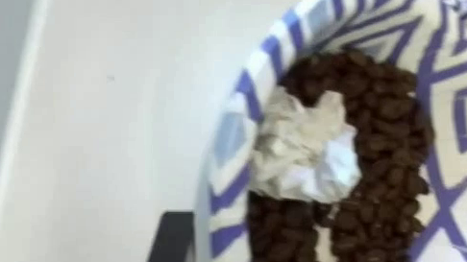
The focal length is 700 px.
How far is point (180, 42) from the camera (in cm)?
23.2
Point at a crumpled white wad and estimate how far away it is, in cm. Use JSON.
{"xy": [307, 153], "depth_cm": 24.9}
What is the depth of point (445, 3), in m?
0.26
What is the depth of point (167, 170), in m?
0.23
